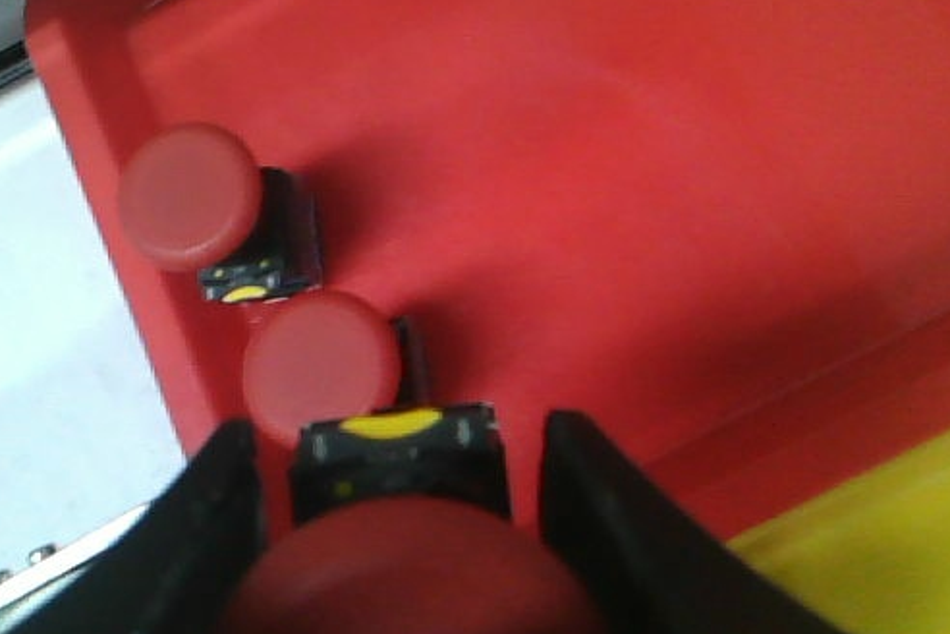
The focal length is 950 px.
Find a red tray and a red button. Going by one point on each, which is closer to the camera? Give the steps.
Red tray: pixel (640, 87), depth ≈ 29.8 cm
Red button: pixel (190, 190), depth ≈ 24.0 cm
Comparison: 24.0 < 29.8
Closer to the camera: red button
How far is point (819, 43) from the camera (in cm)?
29.2
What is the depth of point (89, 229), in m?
0.329
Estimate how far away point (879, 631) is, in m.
0.255
